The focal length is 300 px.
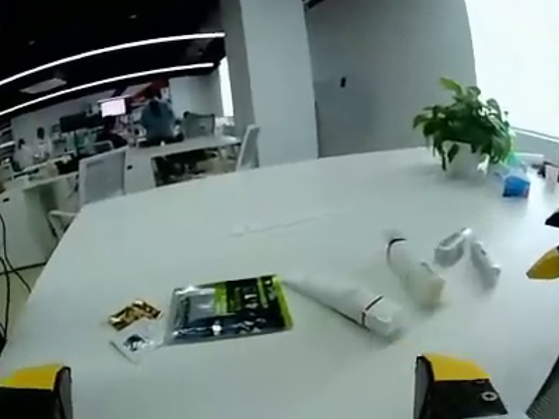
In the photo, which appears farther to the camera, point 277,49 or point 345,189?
point 277,49

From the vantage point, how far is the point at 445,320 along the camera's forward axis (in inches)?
12.50

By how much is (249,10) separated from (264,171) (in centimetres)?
248.1

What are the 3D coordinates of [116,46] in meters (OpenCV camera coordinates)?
(-2.596, -2.792, 3.862)

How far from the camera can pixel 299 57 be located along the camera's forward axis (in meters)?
3.02

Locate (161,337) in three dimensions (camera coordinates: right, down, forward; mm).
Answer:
(-145, 159, 324)

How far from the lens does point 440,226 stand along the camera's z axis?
1.885 feet

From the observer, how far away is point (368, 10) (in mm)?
2838

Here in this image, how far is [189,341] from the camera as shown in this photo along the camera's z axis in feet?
1.05

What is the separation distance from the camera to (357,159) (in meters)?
1.26

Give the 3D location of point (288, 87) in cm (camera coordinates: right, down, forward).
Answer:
(12.5, -133.8, 306.6)

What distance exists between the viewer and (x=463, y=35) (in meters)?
1.96

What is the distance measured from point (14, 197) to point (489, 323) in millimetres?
2853

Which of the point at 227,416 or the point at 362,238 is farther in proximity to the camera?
the point at 362,238

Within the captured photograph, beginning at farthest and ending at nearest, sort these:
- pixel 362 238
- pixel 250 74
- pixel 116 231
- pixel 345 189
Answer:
pixel 250 74 → pixel 345 189 → pixel 116 231 → pixel 362 238

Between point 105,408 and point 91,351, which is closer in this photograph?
point 105,408

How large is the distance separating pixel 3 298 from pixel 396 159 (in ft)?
9.41

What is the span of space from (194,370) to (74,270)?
15.51 inches

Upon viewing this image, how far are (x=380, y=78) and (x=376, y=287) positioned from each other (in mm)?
3265

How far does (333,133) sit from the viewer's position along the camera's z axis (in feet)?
13.36

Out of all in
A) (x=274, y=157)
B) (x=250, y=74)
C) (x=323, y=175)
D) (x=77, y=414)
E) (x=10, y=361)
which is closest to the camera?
(x=77, y=414)

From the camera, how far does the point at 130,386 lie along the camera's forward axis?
0.25 m

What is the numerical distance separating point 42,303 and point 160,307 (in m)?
0.24
